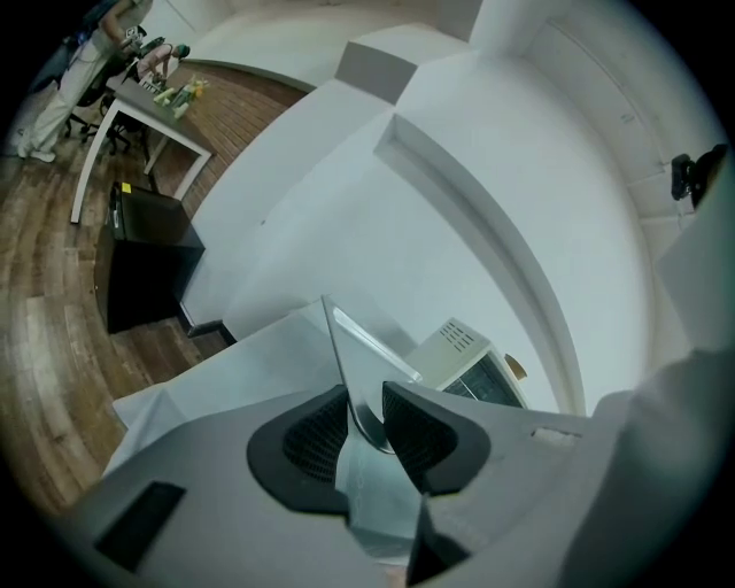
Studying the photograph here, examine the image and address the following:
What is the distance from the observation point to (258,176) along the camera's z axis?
585mm

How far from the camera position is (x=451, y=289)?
0.743m

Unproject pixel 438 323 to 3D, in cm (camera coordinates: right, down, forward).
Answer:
(32.3, 13.3, 76.1)

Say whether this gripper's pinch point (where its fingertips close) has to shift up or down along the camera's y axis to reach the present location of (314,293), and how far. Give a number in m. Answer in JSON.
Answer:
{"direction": "up", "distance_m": 0.059}

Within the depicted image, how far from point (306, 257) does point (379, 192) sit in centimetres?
45.7

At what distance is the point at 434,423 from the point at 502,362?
0.468 meters

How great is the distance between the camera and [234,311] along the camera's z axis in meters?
0.845

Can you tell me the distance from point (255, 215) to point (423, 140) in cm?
77.3

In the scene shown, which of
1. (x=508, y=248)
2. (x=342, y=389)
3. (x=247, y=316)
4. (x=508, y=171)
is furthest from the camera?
(x=247, y=316)

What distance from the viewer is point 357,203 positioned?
741 millimetres

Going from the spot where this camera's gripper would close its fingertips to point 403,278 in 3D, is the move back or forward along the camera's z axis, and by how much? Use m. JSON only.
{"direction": "forward", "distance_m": 0.646}

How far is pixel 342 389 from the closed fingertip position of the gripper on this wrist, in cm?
2.8

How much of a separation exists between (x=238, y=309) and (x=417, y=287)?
3.135 ft

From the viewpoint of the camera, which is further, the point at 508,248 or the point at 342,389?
the point at 508,248

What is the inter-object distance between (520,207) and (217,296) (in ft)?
4.687

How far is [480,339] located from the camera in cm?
40.9

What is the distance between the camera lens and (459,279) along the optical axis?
0.735 meters

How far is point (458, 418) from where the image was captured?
57mm

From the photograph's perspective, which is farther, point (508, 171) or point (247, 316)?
point (247, 316)

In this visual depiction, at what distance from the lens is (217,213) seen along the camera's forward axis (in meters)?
0.607

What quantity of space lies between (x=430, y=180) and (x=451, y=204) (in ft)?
0.500

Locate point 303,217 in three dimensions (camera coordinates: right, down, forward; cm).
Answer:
(-30.6, -36.9, 76.5)

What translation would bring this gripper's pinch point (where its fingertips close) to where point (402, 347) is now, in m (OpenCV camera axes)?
(0.155, 0.194, 0.675)

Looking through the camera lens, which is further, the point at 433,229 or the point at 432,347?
the point at 433,229

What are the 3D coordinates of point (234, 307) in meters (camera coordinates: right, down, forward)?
(-0.750, 0.072, 0.843)

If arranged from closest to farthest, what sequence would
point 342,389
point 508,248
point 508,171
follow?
point 342,389, point 508,171, point 508,248

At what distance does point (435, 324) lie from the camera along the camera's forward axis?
76.3 cm
